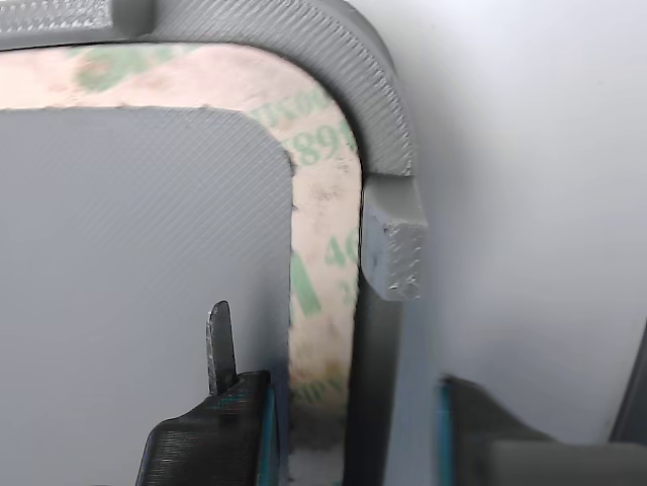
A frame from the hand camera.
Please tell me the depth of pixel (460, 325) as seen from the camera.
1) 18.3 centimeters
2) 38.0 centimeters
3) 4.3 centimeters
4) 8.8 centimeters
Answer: 1) 18.3 centimeters
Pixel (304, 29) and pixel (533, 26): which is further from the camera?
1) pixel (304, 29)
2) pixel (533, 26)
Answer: 2) pixel (533, 26)
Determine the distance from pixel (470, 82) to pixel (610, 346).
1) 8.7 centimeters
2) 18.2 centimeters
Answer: 1) 8.7 centimeters
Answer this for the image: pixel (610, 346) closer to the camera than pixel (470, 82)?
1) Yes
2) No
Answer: 2) No
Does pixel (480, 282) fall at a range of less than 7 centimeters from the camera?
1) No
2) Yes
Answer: 1) No
